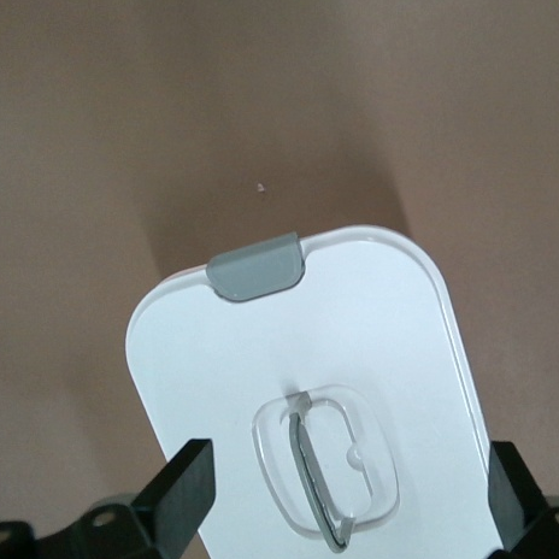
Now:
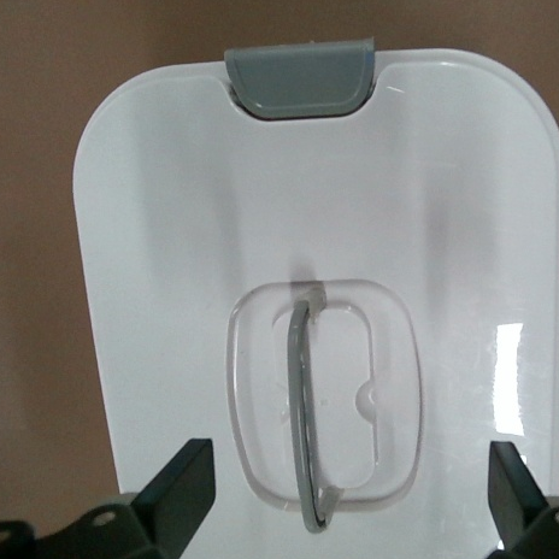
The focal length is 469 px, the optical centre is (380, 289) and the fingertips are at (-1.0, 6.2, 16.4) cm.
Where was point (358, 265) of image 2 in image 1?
[325, 376]
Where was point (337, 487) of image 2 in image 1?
[351, 517]
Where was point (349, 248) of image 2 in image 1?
[317, 367]
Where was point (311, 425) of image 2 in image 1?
[322, 482]
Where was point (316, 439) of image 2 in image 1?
[327, 490]
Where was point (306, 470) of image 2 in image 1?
[319, 509]
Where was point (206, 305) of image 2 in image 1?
[234, 422]
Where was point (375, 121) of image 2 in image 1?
[311, 287]
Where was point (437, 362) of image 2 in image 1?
[393, 423]
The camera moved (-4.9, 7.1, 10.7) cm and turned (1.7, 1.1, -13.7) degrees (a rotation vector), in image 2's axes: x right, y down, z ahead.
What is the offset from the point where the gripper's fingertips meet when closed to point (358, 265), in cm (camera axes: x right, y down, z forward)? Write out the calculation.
Same point in image 1: (325, 376)
Lens distortion: small
Without the rotation = (325, 376) rotated by (-1.7, -1.1, 13.7) degrees = (295, 374)
Disparity in y = 374 - 265 = 109 px
Pixels from centre = 374 - 289 = 85 px
Depth = (focal length × move down - pixels from centre × move ahead) / disparity = (469 × 7.1 - 85 × 10.7) / 109 = (3329.9 - 909.5) / 109 = 2420.4 / 109 = 22.2 cm
Right of the camera = (x - centre x) × depth / focal length = (358 - 380) × 22.2 / 469 = -1.0 cm
Down from the camera = (y - centre y) × depth / focal length = (265 - 289) × 22.2 / 469 = -1.1 cm
From the fingertips = (right, down, depth) - fingertips = (-1.0, -1.1, 22.2) - (-1.0, 6.2, 16.4) = (0.0, -7.3, 5.8) cm
Would closing now pinch that exact spot? no
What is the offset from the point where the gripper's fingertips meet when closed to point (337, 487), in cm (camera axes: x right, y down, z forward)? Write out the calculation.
Same point in image 1: (351, 517)
Lens distortion: small
Without the rotation = (351, 517) rotated by (-1.7, -1.1, 13.7) degrees = (286, 520)
Disparity in x = 286 - 337 = -51 px
Pixels from centre = 286 - 380 = -94 px
Depth = (focal length × move right - pixels from centre × move ahead) / disparity = (469 × (-4.9) - (-94) × 10.7) / (-51) = (-2298.1 - (-1005.8)) / (-51) = -1292.3 / (-51) = 25.3 cm
Right of the camera = (x - centre x) × depth / focal length = (337 - 380) × 25.3 / 469 = -2.3 cm
Down from the camera = (y - centre y) × depth / focal length = (487 - 289) × 25.3 / 469 = 10.7 cm
From the fingertips = (right, down, depth) - fingertips = (-2.3, 10.7, 25.3) - (-1.0, 6.2, 16.4) = (-1.3, 4.5, 8.9) cm
Would closing now pinch that exact spot? no
